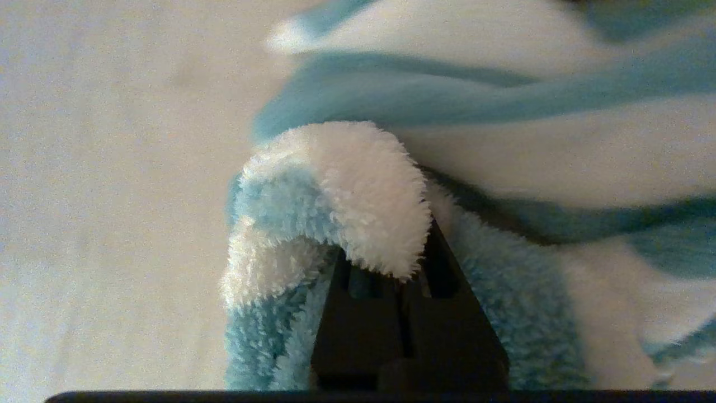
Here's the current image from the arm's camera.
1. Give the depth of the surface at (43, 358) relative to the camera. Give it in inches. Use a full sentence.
Looking through the camera, the surface at (43, 358) is about 10.3in away.
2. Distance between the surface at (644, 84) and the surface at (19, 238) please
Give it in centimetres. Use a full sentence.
As the crow flies, the surface at (644, 84) to the surface at (19, 238) is 40.4cm.
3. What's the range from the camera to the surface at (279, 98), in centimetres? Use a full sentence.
Along the camera's viewing axis, the surface at (279, 98) is 19.8cm out.
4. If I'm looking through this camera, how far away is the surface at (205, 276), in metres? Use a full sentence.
The z-distance from the camera to the surface at (205, 276) is 0.213m.
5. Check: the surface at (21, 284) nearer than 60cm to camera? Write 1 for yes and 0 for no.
1
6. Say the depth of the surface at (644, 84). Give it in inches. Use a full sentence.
The surface at (644, 84) is at a depth of 5.5in.
